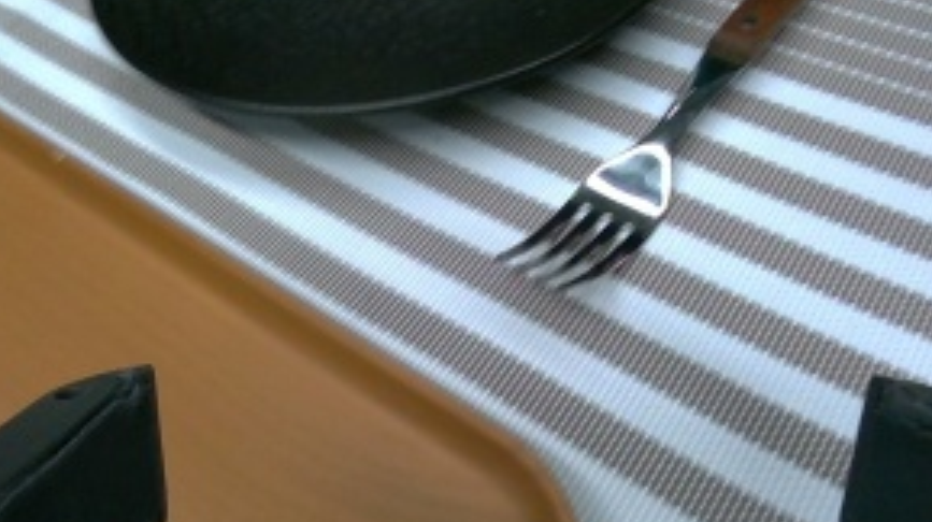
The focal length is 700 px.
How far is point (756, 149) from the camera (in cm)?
19.6
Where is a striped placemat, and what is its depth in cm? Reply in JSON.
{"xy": [885, 243], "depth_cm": 17.5}
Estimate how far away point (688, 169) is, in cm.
19.5
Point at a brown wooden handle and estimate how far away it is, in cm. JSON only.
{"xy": [753, 24], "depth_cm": 20.4}
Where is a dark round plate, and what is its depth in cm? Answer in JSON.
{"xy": [301, 33], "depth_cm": 23.0}
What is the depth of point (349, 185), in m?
0.207
